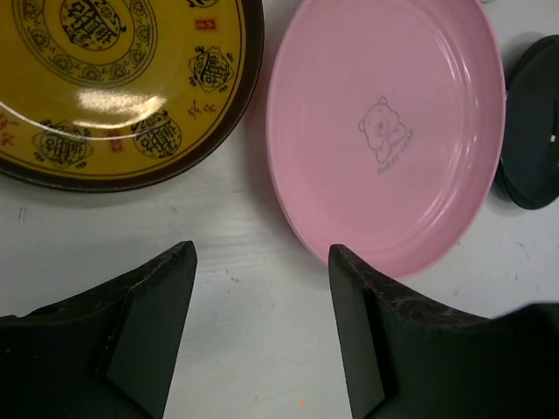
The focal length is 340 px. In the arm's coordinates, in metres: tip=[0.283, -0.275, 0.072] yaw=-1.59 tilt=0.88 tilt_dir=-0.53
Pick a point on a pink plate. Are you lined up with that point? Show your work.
Pink plate: at (387, 99)
Where the gripper would land if lowered straight down: (217, 231)
Offset right in the picture ≈ 0.120 m
Offset up in the picture ≈ 0.081 m
Picture right, in the arm's axes = (cos(yaw), sin(yaw)) = (cos(-1.59), sin(-1.59)) = (-0.019, -1.000)
Picture up, in the arm's axes = (-sin(yaw), cos(yaw)) = (1.000, -0.019)
Move = offset right × picture right + offset up × picture up = 0.120 × (-0.019, -1.000) + 0.081 × (1.000, -0.019) = (0.079, -0.122) m
Goal = tip + move = (0.283, -0.275) + (0.079, -0.122) = (0.362, -0.397) m
Length of the move = √(0.079² + (-0.122)²) = 0.145 m
Lined up (within 0.02 m)? 0.145 ≥ 0.02, so no
